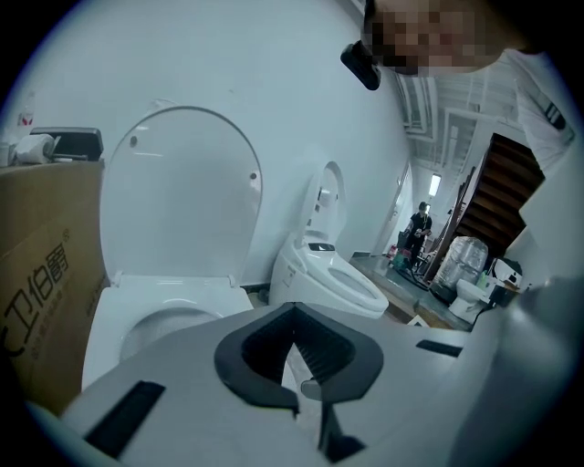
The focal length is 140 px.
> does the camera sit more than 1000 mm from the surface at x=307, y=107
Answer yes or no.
No.
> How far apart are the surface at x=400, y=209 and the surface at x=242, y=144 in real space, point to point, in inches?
138.6 in.
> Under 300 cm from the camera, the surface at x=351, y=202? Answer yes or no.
Yes.
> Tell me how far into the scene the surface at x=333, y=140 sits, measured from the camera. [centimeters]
78.0 cm.
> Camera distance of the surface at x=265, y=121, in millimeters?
509 mm.
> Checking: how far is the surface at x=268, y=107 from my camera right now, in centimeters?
48.3 cm.
